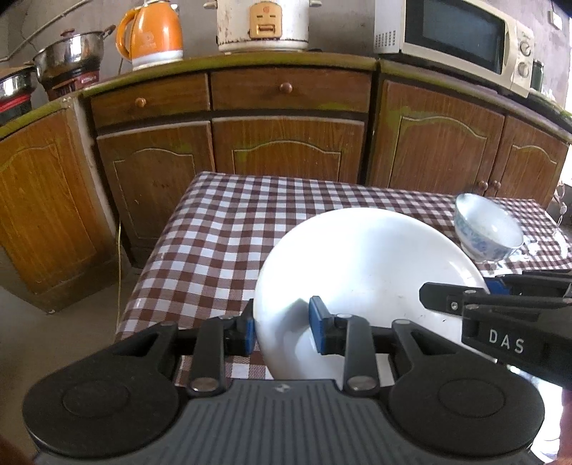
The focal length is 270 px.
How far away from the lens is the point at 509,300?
0.09 meters

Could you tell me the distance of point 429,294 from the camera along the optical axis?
158 millimetres

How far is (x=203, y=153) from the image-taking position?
0.62 m

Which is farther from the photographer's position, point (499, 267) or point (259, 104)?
point (259, 104)

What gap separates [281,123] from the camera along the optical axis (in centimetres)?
57.1

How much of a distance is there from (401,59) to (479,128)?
0.926 feet

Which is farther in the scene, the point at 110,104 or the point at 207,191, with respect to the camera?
the point at 110,104

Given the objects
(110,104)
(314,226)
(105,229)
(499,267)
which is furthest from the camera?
(105,229)

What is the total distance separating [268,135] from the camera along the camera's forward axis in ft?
1.94

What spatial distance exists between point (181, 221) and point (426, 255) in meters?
0.33

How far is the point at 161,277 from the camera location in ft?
0.95

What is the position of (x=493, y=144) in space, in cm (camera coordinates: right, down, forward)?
(55.9, -26.7, 51.8)

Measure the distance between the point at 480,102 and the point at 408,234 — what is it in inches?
23.59

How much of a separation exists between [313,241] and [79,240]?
2.812 ft

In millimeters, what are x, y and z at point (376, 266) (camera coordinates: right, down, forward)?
(65, 16, 182)

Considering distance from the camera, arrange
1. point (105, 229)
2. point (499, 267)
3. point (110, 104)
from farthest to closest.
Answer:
point (105, 229), point (110, 104), point (499, 267)

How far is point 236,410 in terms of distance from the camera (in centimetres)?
5.1

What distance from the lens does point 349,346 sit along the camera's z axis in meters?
0.08

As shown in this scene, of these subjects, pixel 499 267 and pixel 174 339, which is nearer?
pixel 174 339

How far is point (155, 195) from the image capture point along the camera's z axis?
700 millimetres

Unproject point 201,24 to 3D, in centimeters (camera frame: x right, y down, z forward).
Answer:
(-32.3, -85.1, 73.5)

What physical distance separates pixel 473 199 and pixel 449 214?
71mm

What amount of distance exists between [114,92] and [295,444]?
772 mm
